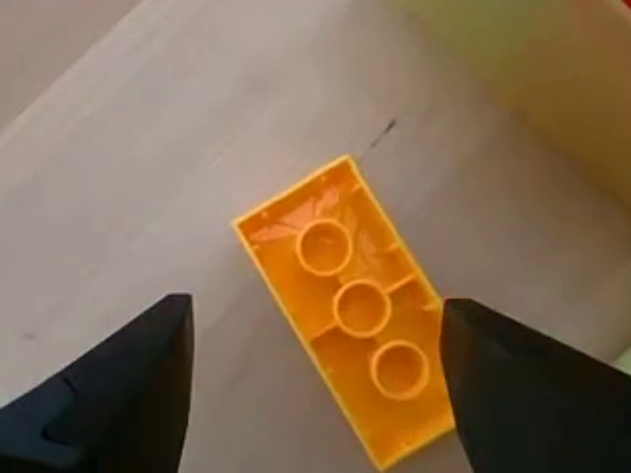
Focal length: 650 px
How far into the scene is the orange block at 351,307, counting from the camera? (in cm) 14.8
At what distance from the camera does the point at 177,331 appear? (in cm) 8.9
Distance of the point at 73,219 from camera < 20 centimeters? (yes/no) yes
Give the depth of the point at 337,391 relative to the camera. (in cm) 14.5
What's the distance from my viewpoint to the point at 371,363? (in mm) 148
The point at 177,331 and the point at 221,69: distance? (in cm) 10.3
